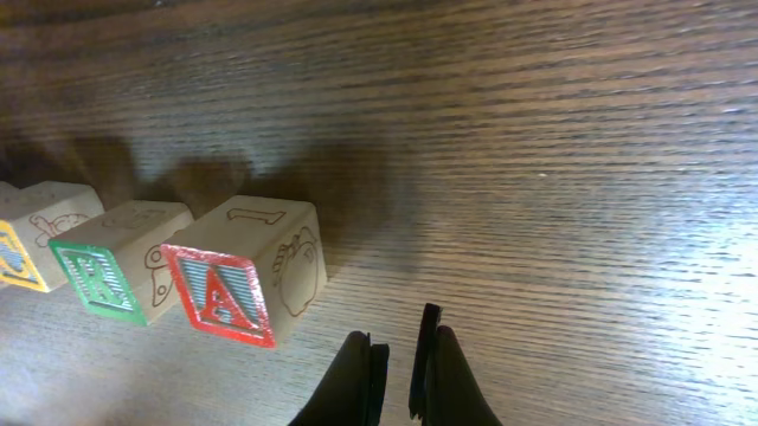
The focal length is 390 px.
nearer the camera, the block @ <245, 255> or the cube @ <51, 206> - The block.
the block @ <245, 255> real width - 42 millimetres.
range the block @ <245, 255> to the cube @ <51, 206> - 94 millimetres.
